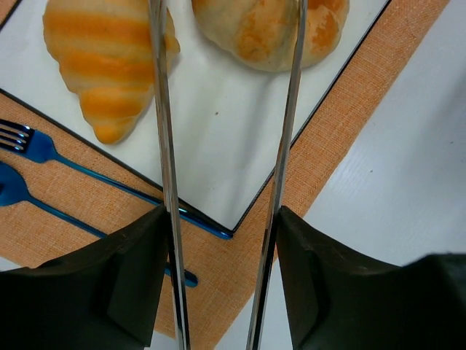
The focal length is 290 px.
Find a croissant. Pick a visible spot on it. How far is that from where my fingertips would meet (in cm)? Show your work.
Where the fingertips would meet: at (222, 210), depth ≈ 14.9 cm
Croissant: at (110, 65), depth ≈ 17.4 cm
Forward = object depth - fingertip depth = 17.4 - 14.9 = 2.5 cm
Right of the fingertips ≈ -7.0 cm
Down from the fingertips ≈ -8.6 cm
Total distance = sqrt(forward^2 + right^2 + down^2) = sqrt(2.5^2 + (-7.0)^2 + (-8.6)^2) = 11.4 cm
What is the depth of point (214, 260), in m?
0.245
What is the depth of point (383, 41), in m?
0.216
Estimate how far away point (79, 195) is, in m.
0.229
